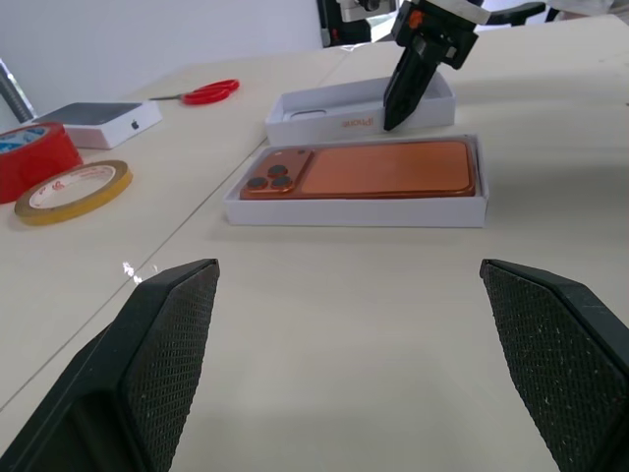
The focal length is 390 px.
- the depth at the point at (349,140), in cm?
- Approx. 37.4 cm
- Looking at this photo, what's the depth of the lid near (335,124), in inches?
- Approx. 14.4 in
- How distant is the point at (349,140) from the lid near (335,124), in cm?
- Approx. 2.0 cm
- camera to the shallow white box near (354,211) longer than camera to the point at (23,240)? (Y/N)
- N
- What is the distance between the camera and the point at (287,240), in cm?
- Approx. 25.7 cm
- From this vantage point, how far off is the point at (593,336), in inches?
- Approx. 2.5 in
